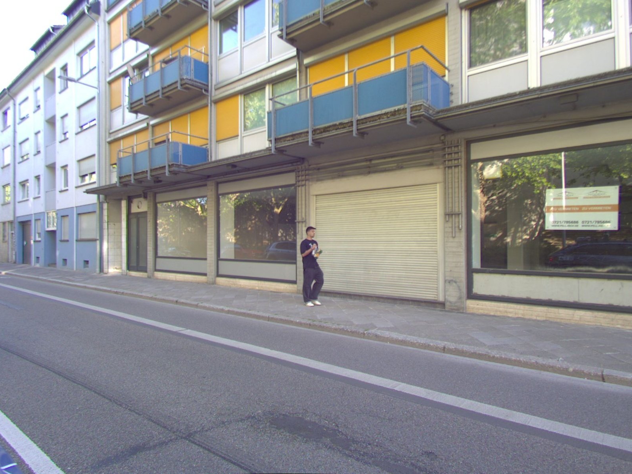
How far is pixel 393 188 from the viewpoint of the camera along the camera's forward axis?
9.04 metres

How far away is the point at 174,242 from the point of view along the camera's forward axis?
1610 centimetres

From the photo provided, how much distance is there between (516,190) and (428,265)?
18.1 feet

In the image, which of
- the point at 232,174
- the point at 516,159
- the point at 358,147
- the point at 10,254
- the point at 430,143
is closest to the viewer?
the point at 516,159

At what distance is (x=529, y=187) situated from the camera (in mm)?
12125

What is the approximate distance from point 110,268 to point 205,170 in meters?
9.38

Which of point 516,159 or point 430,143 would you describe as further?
point 430,143

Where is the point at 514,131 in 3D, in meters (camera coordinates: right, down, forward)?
(3.68, -1.90, 7.59)

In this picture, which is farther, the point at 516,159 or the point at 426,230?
the point at 426,230

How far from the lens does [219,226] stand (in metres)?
13.0

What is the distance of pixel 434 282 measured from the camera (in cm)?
846

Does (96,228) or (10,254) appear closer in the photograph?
(96,228)

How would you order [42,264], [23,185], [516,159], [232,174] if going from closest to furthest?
[516,159] → [232,174] → [42,264] → [23,185]

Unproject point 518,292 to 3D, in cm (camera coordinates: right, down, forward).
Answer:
(371, 99, 752)

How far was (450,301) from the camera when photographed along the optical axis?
8.17m

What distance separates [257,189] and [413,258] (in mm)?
5211

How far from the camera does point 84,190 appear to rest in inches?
765

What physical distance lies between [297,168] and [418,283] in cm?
432

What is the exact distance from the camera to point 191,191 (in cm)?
1383

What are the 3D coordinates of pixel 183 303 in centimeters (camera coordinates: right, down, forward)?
(-341, 166, 990)

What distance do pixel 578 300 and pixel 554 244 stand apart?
1322cm

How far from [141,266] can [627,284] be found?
15.5 meters

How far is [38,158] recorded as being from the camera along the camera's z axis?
79.2 ft
